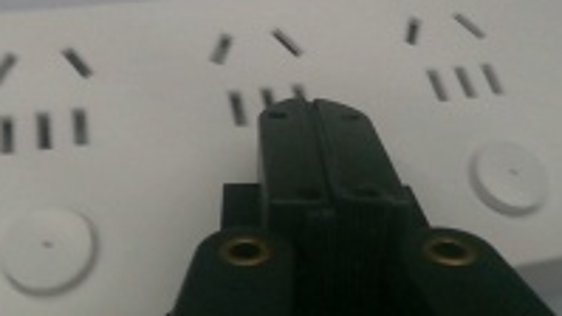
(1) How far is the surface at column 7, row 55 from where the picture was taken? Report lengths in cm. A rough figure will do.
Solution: About 11 centimetres from the camera.
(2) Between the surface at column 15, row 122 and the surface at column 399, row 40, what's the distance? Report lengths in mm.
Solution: Approximately 79 millimetres.
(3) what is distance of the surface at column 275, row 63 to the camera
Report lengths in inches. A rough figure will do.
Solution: I'd say 5 inches.
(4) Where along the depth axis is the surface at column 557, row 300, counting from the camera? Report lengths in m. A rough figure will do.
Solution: Roughly 0.15 metres.
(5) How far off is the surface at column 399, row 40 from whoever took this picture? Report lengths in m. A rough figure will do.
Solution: I'd say 0.13 metres.
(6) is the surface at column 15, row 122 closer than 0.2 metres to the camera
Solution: Yes.
